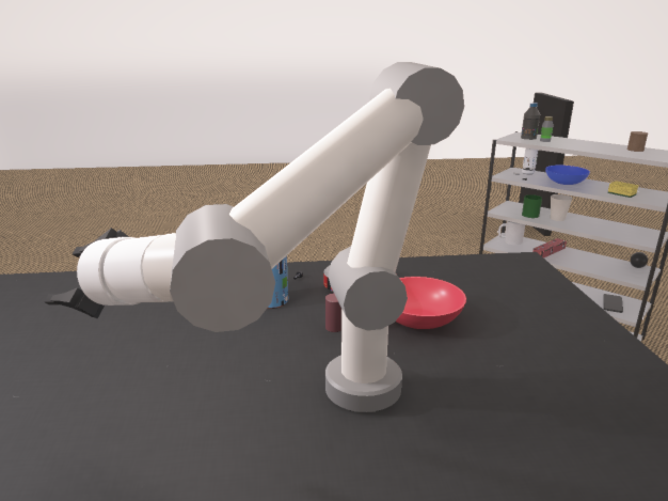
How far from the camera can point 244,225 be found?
1.601ft

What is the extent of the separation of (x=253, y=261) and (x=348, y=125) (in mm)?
210

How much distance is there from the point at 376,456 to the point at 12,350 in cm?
63.2

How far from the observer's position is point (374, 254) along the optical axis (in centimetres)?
70.6

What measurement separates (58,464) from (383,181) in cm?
52.8

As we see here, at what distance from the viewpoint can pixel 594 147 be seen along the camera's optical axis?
7.306 ft

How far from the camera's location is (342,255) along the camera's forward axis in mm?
765

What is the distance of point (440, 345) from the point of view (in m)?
0.934

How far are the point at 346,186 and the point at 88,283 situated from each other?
279 millimetres

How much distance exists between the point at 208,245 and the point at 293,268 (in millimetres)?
787

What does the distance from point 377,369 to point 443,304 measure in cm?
31.0

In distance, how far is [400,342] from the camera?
0.943 metres

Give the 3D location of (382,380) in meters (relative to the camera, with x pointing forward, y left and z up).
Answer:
(0.781, -0.068, -0.183)

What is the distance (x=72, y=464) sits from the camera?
677mm

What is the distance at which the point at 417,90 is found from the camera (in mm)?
625

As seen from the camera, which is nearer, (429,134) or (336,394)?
(429,134)

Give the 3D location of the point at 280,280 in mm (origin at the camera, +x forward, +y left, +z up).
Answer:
(1035, 100, -56)

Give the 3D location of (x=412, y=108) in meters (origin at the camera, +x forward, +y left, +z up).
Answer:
(0.625, -0.086, 0.156)

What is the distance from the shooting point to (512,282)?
1164 mm
